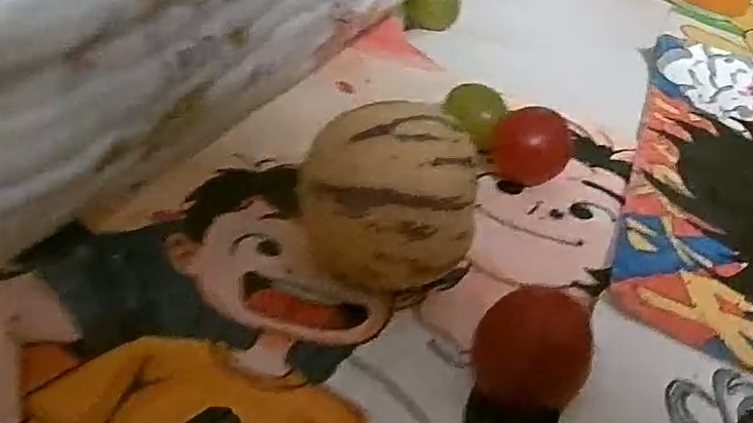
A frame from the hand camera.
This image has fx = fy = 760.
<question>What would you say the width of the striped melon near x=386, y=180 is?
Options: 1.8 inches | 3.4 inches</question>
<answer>1.8 inches</answer>
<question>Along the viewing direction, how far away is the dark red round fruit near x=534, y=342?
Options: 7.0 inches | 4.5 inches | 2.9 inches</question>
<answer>7.0 inches</answer>
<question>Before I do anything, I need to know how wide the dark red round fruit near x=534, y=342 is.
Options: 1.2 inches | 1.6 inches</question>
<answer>1.2 inches</answer>
